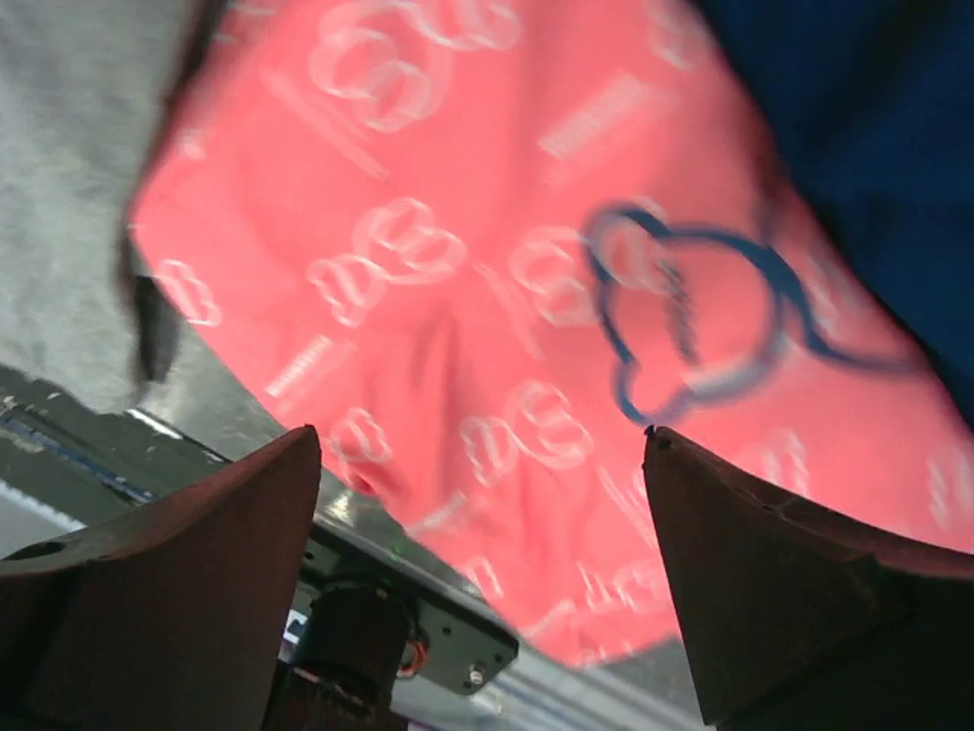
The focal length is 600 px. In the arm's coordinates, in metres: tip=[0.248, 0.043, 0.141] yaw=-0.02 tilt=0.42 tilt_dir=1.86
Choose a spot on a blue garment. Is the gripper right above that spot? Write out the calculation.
Blue garment: at (860, 84)
Where the gripper would land: (518, 281)
Offset right in the image ≈ 0.093 m
Offset up in the image ≈ 0.079 m
Image right, in the arm's axes = (cos(yaw), sin(yaw)) = (cos(-0.02), sin(-0.02)) = (1.000, -0.020)
Image up, in the arm's axes = (-sin(yaw), cos(yaw)) = (0.020, 1.000)
Move = offset right · image right + offset up · image up = 0.093 · (1.000, -0.020) + 0.079 · (0.020, 1.000) = (0.095, 0.077) m
Goal = tip + move = (0.248, 0.043) + (0.095, 0.077) = (0.343, 0.120) m
Length of the move = √(0.095² + 0.077²) = 0.122 m
Lined up (within 0.02 m)? 0.122 ≥ 0.02, so no
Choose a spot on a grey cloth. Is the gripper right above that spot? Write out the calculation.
Grey cloth: at (89, 67)
Where the gripper would land: (518, 281)
Offset right in the image ≈ -0.167 m
Offset up in the image ≈ 0.081 m
Image right, in the arm's axes = (cos(yaw), sin(yaw)) = (cos(-0.02), sin(-0.02)) = (1.000, -0.020)
Image up, in the arm's axes = (-sin(yaw), cos(yaw)) = (0.020, 1.000)
Move = offset right · image right + offset up · image up = -0.167 · (1.000, -0.020) + 0.081 · (0.020, 1.000) = (-0.165, 0.084) m
Goal = tip + move = (0.248, 0.043) + (-0.165, 0.084) = (0.083, 0.127) m
Length of the move = √((-0.165)² + 0.084²) = 0.185 m
Lined up (within 0.02 m)? 0.185 ≥ 0.02, so no
